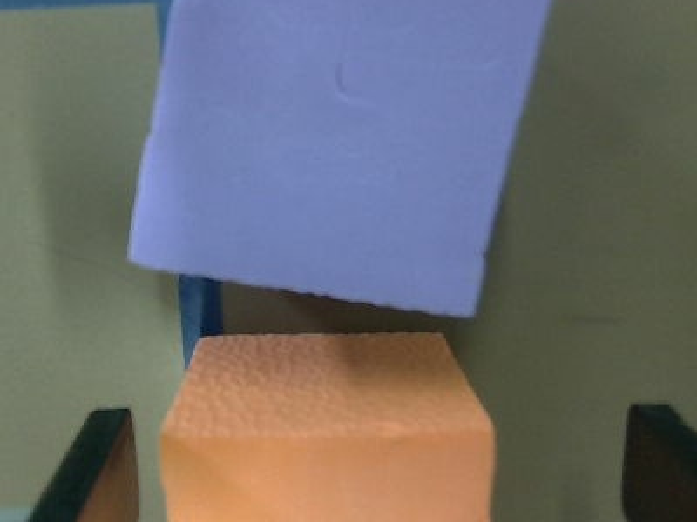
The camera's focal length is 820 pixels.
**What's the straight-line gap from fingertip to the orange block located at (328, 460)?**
1.7 cm

